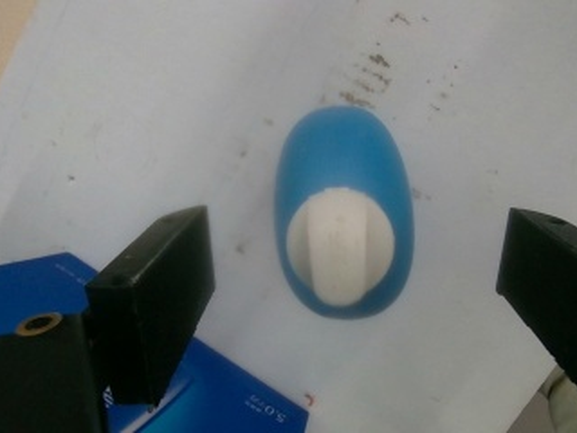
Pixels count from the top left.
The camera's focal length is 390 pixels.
Operator: Estimate depth: the spot at pixel (440, 44). Measure in inches.
Robot: 10.9
Operator: Tell me how far into the scene the spot at pixel (183, 134) sits, measured from the camera. Measure in inches.
Robot: 12.5
Operator: Find the real distance, not the image one, between the spot at pixel (51, 188) and the spot at pixel (127, 385). Measure in inches.
Robot: 12.5
